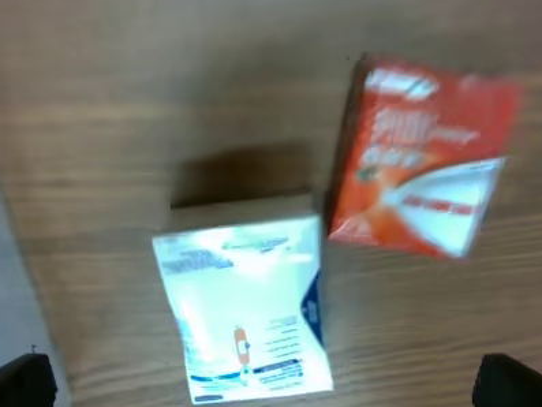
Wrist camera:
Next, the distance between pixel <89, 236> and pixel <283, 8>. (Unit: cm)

16.0 cm

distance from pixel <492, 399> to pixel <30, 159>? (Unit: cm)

Around 23.3 cm.

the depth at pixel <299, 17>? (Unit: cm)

Close to 21.1 cm.

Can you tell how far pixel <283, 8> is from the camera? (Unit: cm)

It's roughly 21.0 cm from the lens.

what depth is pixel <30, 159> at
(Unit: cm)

About 23.2 cm.

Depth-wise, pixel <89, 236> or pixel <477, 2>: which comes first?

Closer: pixel <477, 2>

